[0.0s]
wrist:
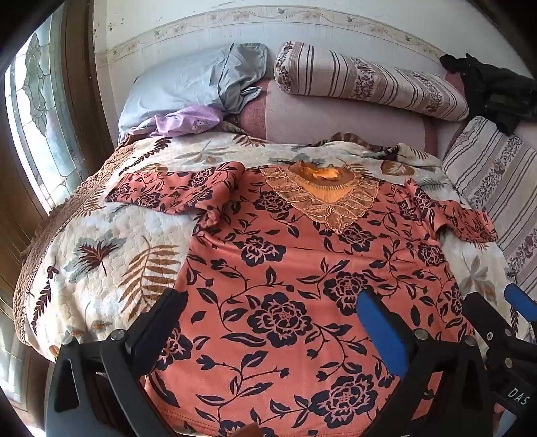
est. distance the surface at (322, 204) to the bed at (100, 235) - 18.5 inches
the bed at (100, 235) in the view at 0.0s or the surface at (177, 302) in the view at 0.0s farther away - The bed at (100, 235) in the view at 0.0s
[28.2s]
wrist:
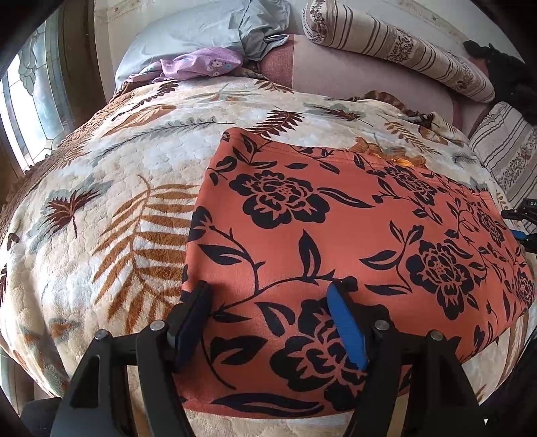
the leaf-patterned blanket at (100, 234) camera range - 5.7 inches
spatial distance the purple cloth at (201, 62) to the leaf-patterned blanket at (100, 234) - 19.9 inches
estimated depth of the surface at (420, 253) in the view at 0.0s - 12.0 inches
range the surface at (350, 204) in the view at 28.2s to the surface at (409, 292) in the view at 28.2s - 3.4 inches
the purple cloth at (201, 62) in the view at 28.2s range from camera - 15.1 inches
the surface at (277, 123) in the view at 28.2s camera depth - 12.3 inches
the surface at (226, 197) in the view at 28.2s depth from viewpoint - 6.0 inches
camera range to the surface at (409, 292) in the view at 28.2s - 4.2 inches
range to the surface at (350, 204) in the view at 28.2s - 6.4 inches
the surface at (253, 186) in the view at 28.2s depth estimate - 6.5 inches
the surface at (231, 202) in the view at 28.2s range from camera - 5.9 inches
